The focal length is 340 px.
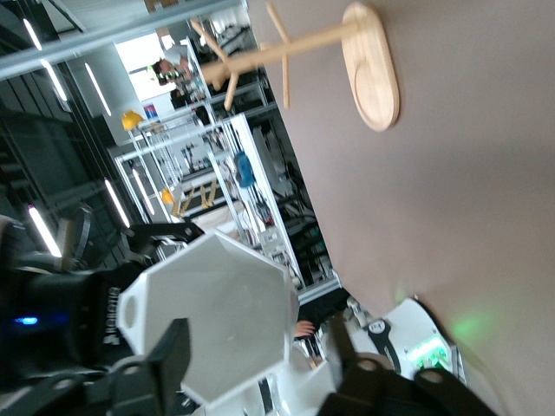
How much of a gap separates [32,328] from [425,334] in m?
0.728

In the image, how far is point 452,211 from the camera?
54.4 cm

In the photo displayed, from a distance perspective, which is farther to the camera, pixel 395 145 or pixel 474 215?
pixel 395 145

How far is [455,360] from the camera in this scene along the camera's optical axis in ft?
2.311

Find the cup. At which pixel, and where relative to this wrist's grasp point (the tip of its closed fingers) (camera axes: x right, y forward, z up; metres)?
[218, 321], offset (-0.024, 0.027, -0.004)

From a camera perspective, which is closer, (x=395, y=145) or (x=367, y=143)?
(x=395, y=145)

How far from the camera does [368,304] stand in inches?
46.28

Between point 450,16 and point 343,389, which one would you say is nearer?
point 343,389

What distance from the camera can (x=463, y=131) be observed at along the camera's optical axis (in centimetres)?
45.6

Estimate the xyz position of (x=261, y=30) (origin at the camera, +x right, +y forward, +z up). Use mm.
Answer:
(-61, 1105, 592)

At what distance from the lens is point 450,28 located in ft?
1.346

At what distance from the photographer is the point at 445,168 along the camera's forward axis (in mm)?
520

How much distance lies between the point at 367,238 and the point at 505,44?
64.6 centimetres

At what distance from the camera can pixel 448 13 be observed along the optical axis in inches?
15.93

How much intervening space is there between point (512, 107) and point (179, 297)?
40.4cm

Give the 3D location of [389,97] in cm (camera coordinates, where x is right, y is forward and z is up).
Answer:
(18.7, 56.8, 19.0)

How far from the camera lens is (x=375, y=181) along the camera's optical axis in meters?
0.758

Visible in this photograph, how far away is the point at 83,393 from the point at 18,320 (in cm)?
12.4
